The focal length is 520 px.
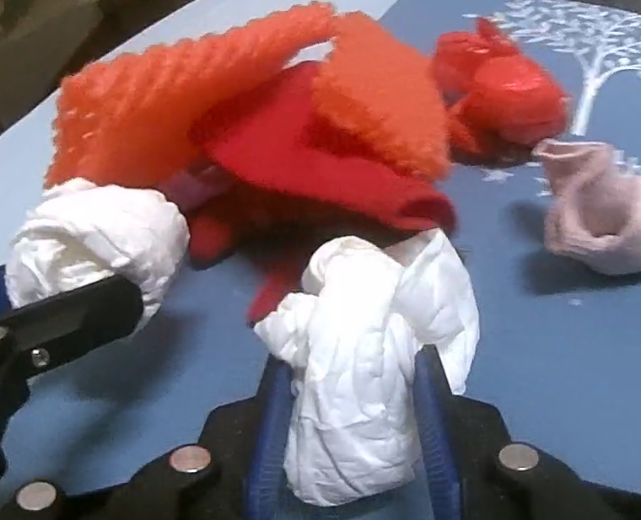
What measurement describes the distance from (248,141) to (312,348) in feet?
0.386

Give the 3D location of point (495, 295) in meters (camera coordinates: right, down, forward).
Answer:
(0.064, 0.014, 0.183)

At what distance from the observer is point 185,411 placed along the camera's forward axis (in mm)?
176

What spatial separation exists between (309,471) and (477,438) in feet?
0.146

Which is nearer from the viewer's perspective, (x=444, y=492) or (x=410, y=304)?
(x=444, y=492)

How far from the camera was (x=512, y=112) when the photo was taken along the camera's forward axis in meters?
0.208

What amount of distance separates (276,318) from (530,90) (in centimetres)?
15.7

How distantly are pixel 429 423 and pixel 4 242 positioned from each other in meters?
0.285

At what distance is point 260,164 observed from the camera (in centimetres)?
19.6

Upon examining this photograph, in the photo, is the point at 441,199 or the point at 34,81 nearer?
the point at 441,199

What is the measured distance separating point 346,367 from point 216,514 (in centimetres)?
4.3

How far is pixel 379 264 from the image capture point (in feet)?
0.385

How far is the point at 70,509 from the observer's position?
0.071 meters

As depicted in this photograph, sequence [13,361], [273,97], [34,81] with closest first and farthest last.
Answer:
[13,361]
[273,97]
[34,81]

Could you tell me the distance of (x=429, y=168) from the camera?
197 mm

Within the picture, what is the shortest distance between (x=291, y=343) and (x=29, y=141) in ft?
1.191

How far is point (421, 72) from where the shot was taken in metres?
0.252

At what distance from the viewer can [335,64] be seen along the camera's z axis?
190mm

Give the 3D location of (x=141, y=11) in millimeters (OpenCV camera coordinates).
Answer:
(-765, -1022, 1893)

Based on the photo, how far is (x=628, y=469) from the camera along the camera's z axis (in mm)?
127

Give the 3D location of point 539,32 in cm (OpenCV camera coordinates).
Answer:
(15.2, -15.8, 31.3)

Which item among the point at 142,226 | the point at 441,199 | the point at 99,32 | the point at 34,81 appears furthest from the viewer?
the point at 99,32

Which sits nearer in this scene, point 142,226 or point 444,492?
point 444,492
